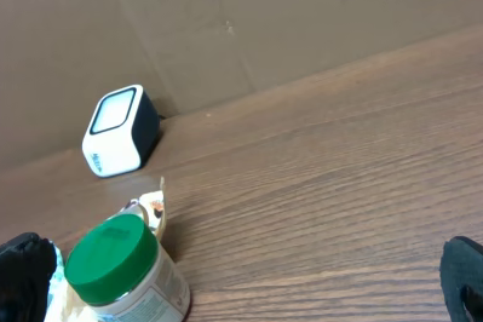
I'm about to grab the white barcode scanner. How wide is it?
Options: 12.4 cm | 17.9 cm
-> 12.4 cm
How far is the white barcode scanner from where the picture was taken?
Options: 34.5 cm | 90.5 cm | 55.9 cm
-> 55.9 cm
